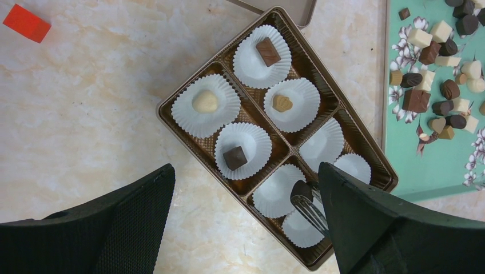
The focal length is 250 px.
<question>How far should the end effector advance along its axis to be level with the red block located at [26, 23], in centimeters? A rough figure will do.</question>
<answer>~18 centimeters</answer>
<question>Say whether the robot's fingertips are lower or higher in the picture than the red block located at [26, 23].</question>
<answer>lower</answer>
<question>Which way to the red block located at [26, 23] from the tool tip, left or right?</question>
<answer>left</answer>
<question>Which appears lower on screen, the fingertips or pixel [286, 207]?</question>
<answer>pixel [286, 207]</answer>
